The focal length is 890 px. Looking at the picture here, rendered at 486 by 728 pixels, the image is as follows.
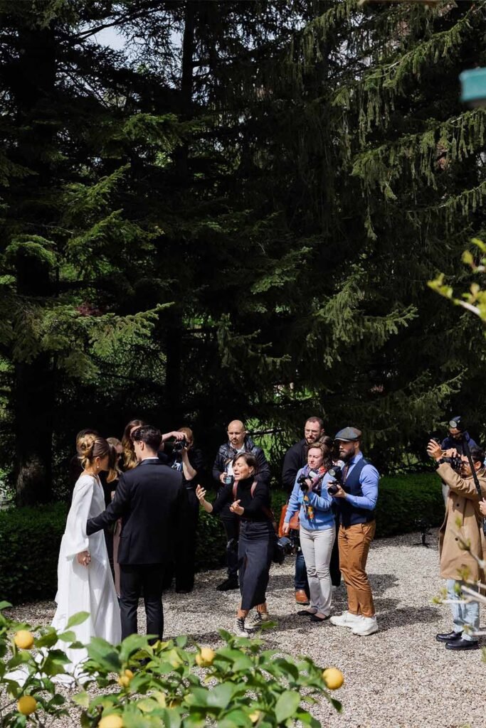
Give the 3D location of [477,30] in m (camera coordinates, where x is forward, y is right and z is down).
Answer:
(14.96, 3.94, -5.60)

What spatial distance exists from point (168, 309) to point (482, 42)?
7473 millimetres

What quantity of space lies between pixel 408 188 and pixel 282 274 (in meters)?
3.36

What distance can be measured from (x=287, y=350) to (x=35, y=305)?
12.0ft

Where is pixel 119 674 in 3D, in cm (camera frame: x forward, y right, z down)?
(291, -40, 102)

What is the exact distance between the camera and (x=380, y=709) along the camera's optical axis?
6.20 metres

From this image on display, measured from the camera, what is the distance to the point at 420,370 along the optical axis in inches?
559

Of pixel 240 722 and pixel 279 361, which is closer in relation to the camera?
pixel 240 722

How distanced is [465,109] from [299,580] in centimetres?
823

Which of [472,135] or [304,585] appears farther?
[472,135]

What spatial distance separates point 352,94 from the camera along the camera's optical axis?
1245 cm

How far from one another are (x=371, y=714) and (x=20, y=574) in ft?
15.6

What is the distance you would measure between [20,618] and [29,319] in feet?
10.2

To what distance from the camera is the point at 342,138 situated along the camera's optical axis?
41.4ft

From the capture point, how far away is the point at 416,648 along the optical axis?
7781 millimetres

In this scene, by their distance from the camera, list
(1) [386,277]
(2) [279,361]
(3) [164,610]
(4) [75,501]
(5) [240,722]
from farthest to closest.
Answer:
1. (1) [386,277]
2. (2) [279,361]
3. (3) [164,610]
4. (4) [75,501]
5. (5) [240,722]

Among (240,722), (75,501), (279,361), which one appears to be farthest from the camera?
(279,361)

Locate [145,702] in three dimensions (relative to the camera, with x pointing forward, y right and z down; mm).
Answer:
(2768, -303, 1053)

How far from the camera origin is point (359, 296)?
12.0 metres

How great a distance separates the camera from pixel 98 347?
364 inches

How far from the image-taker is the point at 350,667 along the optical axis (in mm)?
7219

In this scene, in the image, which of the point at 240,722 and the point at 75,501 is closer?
the point at 240,722

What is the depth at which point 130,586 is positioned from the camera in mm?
6816
